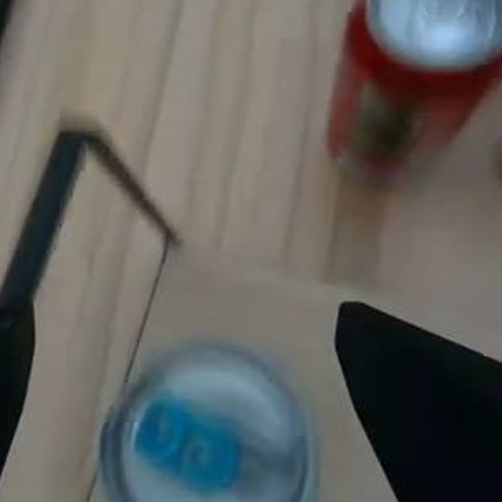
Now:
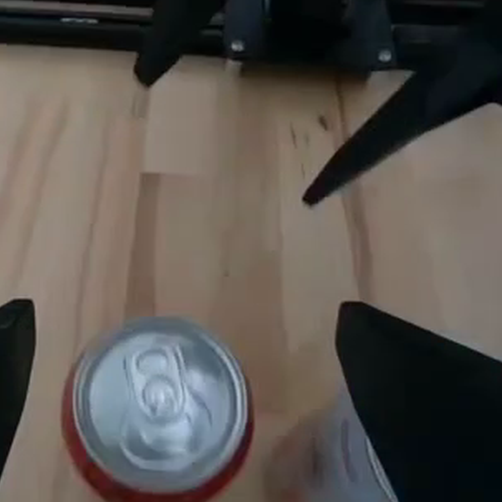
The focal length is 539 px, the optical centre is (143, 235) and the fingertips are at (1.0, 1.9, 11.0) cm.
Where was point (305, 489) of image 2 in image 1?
out of view
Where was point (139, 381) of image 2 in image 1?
out of view
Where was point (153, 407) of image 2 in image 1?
[436, 11]
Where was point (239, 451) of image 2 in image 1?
out of view
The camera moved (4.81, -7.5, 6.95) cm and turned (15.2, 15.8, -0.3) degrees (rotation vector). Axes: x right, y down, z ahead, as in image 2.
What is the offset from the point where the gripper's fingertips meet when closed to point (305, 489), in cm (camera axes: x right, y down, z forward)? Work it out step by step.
In image 1: out of view, so can't triangulate
Depth by eye ~ 20.7 cm
Right of the camera = (x - centre x) * depth / focal length = (305 - 143) * 20.7 / 539 = 6.2 cm
Down from the camera = (y - centre y) * depth / focal length = (489 - 235) * 20.7 / 539 = 9.8 cm
Offset = (right, down, depth) - fingertips = (6.2, 9.8, 20.7) - (1.0, 1.9, 11.0) = (5.2, 7.9, 9.7) cm
If I closed now, would that point be between the fingertips? no
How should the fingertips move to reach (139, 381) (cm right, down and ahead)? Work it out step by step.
In image 1: out of view, so can't triangulate
Depth by eye ~ 17.2 cm
Right of the camera = (x - centre x) * depth / focal length = (139 - 143) * 17.2 / 539 = -0.1 cm
Down from the camera = (y - centre y) * depth / focal length = (381 - 235) * 17.2 / 539 = 4.7 cm
Offset = (right, down, depth) - fingertips = (-0.1, 4.7, 17.2) - (1.0, 1.9, 11.0) = (-1.1, 2.8, 6.2) cm
If I closed now, would that point be between the fingertips? no
